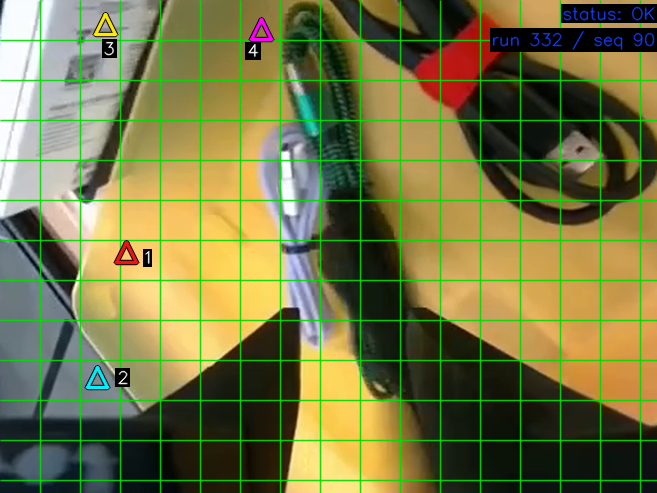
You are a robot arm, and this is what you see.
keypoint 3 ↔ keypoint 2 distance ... 241.1 cm
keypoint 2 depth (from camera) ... 222.5 cm
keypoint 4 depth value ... 20.0 cm
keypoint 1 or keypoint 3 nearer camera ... Keypoint 3
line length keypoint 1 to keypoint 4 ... 13.0 cm
